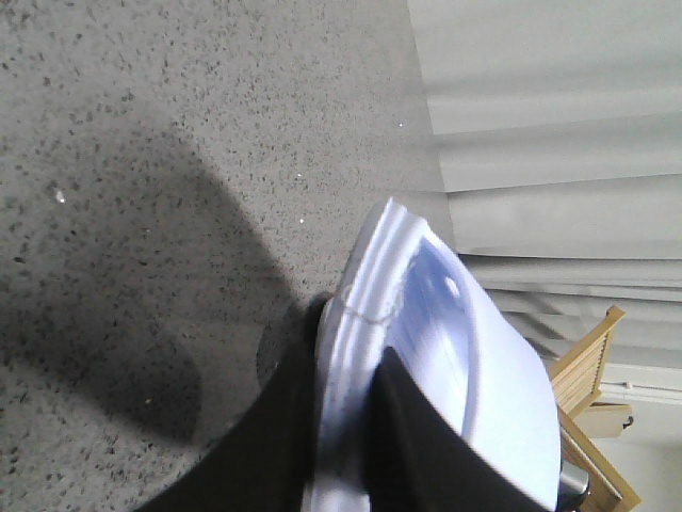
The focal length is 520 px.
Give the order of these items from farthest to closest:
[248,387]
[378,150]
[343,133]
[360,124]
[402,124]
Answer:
1. [402,124]
2. [378,150]
3. [360,124]
4. [343,133]
5. [248,387]

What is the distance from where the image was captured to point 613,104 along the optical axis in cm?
61.4

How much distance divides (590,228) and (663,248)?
0.416ft

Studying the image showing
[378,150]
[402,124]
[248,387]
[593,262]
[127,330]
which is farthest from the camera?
[593,262]

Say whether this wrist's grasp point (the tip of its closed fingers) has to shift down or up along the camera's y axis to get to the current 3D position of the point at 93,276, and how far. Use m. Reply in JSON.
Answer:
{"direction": "up", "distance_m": 0.020}

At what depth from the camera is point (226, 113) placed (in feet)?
0.785

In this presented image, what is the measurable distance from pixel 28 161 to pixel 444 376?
5.31 inches

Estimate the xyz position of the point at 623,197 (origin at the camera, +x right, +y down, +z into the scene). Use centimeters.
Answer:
(41.6, -5.4, 78.0)

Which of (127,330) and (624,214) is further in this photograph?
(624,214)

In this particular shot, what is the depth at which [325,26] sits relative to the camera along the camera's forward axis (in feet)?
1.129

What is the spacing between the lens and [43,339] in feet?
0.503

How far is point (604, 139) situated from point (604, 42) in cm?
14.8

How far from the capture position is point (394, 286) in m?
0.104

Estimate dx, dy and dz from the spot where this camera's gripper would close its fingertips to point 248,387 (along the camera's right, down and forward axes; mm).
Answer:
(-46, 43, 147)

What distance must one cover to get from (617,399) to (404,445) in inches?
62.76

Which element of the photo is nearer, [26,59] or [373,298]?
[373,298]

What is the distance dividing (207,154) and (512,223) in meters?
0.720

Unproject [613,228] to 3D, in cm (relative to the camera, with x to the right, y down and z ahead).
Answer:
(42.6, -0.9, 83.1)

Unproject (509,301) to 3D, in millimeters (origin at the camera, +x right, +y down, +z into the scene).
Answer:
(358, 142, 1122)

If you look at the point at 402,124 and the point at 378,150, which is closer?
the point at 378,150

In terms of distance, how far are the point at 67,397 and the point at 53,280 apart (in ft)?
0.120

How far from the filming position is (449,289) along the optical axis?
15.6cm

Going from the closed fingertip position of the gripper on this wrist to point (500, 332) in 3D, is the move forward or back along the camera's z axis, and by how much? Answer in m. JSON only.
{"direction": "forward", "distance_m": 0.038}

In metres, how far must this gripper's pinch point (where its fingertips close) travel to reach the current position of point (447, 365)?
0.055

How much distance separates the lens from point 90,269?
16.8 cm

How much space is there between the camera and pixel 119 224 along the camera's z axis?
0.180 m

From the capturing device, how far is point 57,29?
156 millimetres
